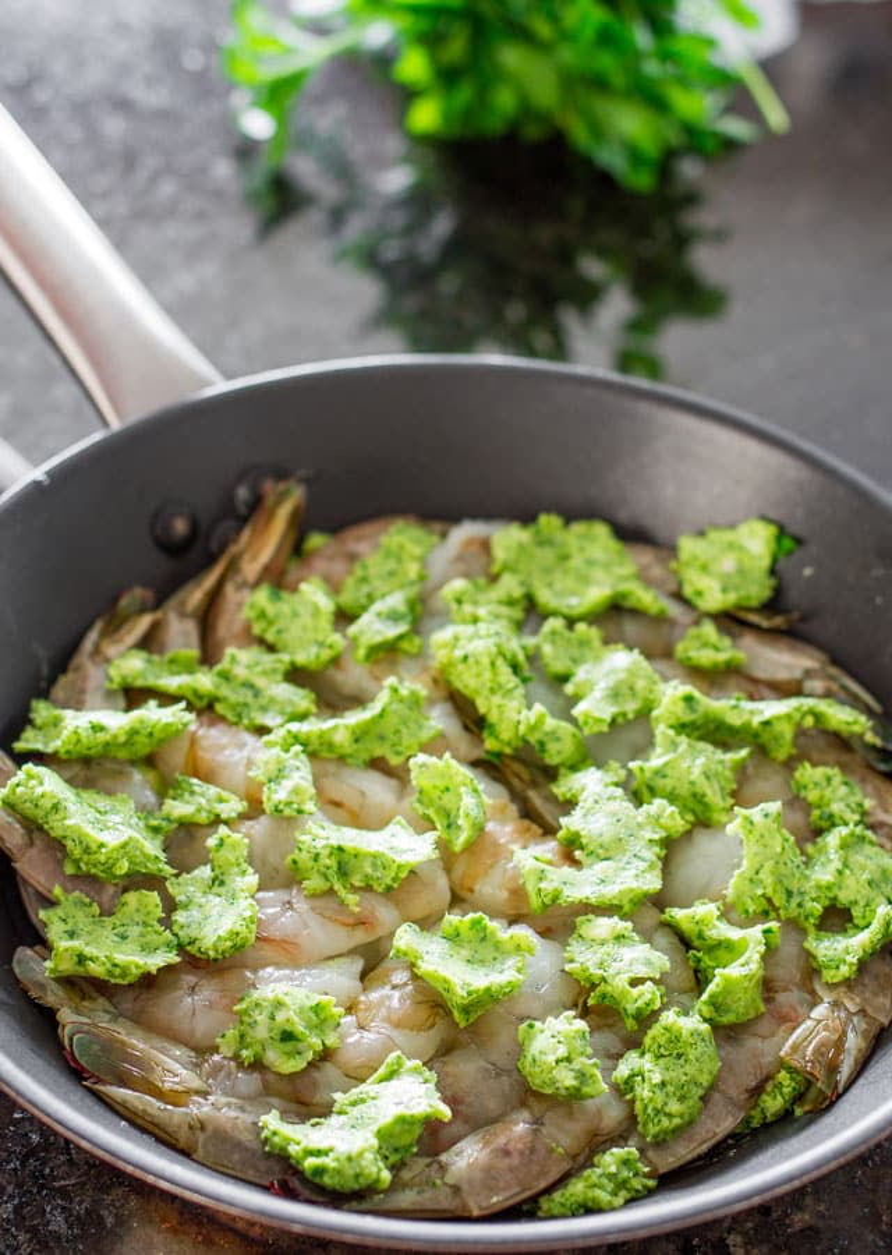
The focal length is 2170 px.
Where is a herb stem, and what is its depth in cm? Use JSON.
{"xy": [764, 96], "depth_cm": 98.0}
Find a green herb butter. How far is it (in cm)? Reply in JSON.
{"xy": [361, 1128], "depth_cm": 52.5}
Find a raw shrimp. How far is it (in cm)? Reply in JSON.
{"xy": [219, 992], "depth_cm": 56.2}
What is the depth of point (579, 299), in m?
0.90
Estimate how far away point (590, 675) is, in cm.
64.1
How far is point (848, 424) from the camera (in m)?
0.86
